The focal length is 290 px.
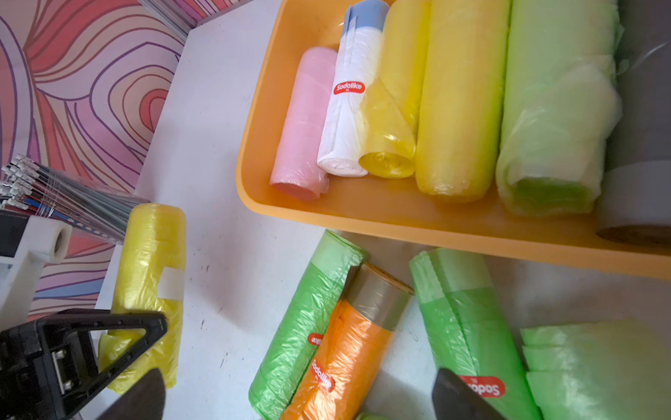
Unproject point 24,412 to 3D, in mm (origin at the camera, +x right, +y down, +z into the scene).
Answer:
(-198, 121, 155)

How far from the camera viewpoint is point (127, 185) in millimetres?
570

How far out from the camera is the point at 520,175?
6.63 inches

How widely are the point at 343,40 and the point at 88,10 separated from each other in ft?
1.779

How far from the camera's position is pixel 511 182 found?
0.574 ft

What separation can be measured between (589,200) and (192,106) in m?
0.539

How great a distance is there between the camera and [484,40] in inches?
8.22

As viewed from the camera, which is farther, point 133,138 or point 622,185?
point 133,138

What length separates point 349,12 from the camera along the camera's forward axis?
283 mm

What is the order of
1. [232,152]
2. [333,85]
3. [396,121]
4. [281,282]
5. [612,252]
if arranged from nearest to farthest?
[612,252] → [396,121] → [333,85] → [281,282] → [232,152]

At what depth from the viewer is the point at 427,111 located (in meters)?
0.217

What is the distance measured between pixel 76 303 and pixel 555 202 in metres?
0.748

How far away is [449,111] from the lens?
206 millimetres

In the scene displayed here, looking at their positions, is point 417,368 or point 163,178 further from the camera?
point 163,178

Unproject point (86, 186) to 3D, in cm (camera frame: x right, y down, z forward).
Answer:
(-37.9, -3.4, 39.5)

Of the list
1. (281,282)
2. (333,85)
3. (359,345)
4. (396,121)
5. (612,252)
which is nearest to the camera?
(612,252)

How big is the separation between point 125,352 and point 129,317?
24 mm

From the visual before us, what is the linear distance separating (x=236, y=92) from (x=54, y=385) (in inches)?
15.38

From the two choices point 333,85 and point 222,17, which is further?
point 222,17

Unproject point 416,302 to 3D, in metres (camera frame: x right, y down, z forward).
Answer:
(0.060, 0.066, 0.229)

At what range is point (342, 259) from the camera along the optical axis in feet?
0.755

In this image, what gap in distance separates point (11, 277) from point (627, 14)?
0.412m

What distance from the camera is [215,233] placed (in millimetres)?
371
